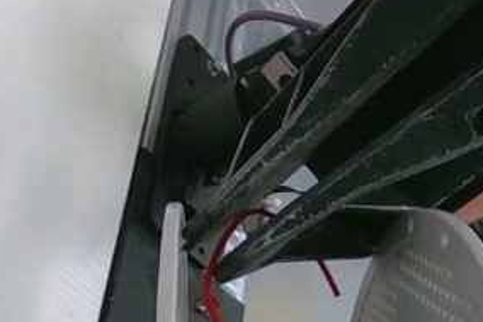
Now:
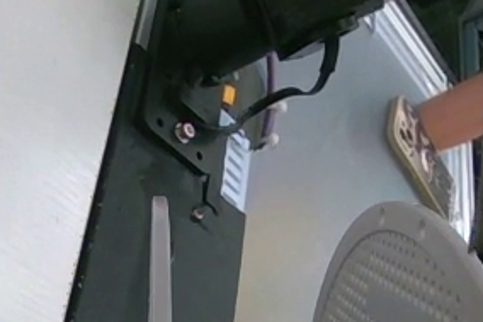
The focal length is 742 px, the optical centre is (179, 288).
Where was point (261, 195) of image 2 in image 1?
[258, 285]
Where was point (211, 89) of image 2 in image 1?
[212, 188]
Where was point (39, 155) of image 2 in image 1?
[57, 254]
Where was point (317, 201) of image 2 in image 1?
[310, 290]
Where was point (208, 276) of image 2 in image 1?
out of view
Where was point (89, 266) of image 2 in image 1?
out of view
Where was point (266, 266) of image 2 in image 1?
out of view
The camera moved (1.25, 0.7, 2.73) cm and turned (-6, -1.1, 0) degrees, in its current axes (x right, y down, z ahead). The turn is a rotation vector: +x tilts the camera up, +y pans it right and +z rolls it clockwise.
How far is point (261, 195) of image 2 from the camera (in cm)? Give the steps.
Match in image 1: (258, 285)
Lens distortion: small
With the camera's turn undone = (258, 285) rotated by (6, 1.1, 0) degrees = (273, 207)
Shift in x = 273 − 261 = 12 px
Pixels from centre = 273 − 179 = 94 px
Depth = (focal length × move right − pixels from centre × move ahead) ÷ shift = (742 × 1.25 − 94 × 2.73) ÷ 12 = (927.5 − 256.62) ÷ 12 = 670.88 ÷ 12 = 55.9 cm
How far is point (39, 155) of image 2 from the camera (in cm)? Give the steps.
Match in image 1: (57, 254)
Lens distortion: small
With the camera's turn undone = (57, 254) rotated by (6, 1.1, 0) degrees = (70, 176)
Shift in x = 70 − 39 = 31 px
Pixels from centre = 70 − 179 = -109 px
Depth = (focal length × move right − pixels from centre × move ahead) ÷ shift = (742 × 1.25 − (-109) × 2.73) ÷ 31 = (927.5 − (-297.57)) ÷ 31 = 1225.07 ÷ 31 = 39.5 cm
